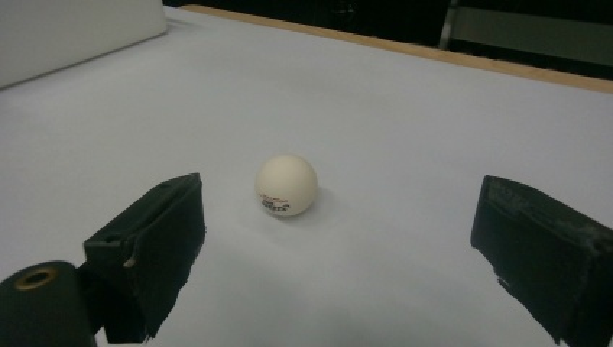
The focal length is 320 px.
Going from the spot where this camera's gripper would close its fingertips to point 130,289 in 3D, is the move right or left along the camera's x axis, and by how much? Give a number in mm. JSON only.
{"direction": "left", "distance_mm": 43}

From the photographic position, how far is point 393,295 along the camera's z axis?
0.170m

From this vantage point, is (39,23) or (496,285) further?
(39,23)

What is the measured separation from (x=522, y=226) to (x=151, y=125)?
0.303 m

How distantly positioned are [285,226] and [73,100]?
289 millimetres

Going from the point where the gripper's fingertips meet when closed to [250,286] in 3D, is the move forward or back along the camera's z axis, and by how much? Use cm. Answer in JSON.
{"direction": "forward", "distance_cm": 6.1}

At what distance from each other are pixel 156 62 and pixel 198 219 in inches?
15.47

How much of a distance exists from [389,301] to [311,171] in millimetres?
88

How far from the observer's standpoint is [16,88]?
1.155 ft

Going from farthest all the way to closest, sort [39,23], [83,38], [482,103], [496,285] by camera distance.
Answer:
1. [83,38]
2. [39,23]
3. [482,103]
4. [496,285]

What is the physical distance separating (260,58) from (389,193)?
0.930ft

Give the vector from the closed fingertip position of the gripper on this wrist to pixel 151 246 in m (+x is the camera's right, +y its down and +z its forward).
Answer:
(-0.041, 0.009, -0.047)

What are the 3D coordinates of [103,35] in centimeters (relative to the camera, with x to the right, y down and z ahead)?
(-26.6, -18.1, 40.9)

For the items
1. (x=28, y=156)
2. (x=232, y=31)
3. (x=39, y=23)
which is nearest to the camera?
(x=28, y=156)

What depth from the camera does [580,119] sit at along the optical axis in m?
0.303

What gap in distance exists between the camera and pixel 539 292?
0.069 meters

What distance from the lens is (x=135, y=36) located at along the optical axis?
1.461 ft

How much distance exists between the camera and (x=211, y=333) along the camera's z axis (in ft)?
0.506

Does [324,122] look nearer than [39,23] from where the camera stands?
Yes

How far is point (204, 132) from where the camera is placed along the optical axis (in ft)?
0.943

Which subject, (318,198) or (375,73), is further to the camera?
(375,73)

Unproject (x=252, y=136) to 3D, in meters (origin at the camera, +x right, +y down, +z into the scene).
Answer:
(-0.048, -0.033, 0.282)

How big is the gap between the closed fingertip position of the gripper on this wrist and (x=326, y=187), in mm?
121

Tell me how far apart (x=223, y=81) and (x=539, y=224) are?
35.4cm

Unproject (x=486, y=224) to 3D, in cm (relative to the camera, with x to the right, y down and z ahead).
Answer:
(4.8, 1.4, 8.3)

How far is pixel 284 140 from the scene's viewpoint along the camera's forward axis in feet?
0.909

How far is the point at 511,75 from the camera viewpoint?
0.382 m
